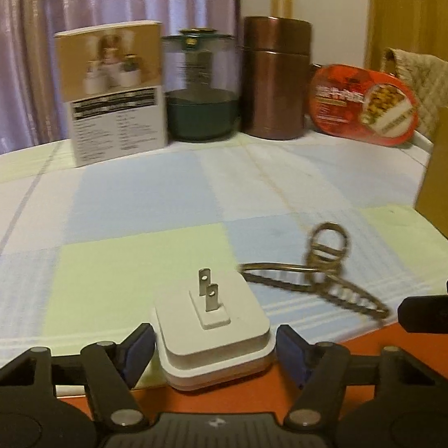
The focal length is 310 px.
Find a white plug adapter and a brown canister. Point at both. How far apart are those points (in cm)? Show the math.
White plug adapter: pixel (214, 336), depth ≈ 14.1 cm
Brown canister: pixel (275, 45), depth ≈ 34.6 cm
Gap across the image ≈ 34.1 cm
Depth gap = 34.6 − 14.1 = 20.5 cm
Distance = √(gap across the image² + depth gap²) = √(34.1² + 20.5²) = 39.8 cm
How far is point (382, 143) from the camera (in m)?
0.446
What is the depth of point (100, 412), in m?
0.062
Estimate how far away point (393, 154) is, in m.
0.425
